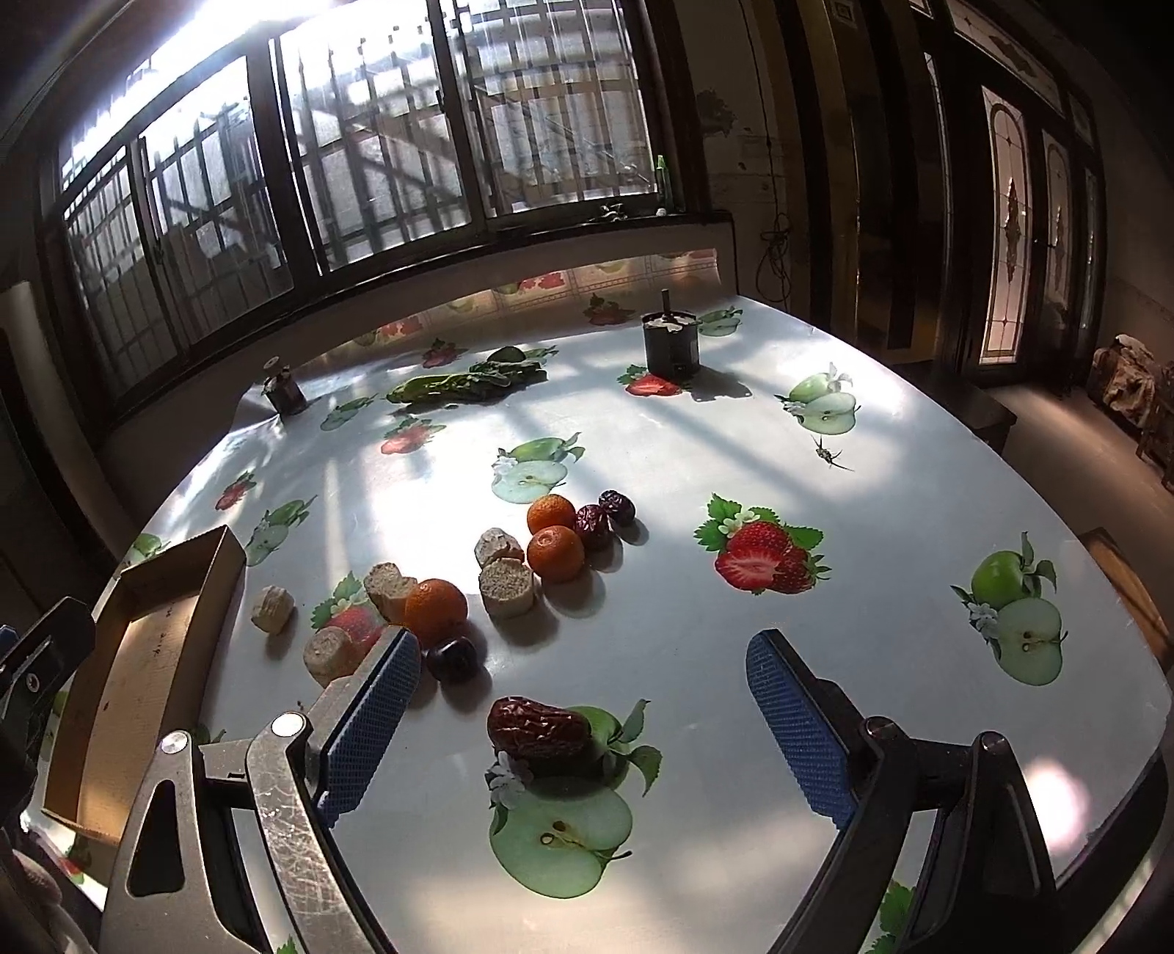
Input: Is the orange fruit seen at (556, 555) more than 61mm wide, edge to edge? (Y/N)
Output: N.
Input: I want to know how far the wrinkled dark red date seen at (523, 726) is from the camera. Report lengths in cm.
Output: 17.2cm.
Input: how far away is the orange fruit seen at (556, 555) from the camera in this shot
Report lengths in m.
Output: 0.252m.
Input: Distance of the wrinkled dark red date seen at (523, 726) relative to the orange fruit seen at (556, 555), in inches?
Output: 4.1in.
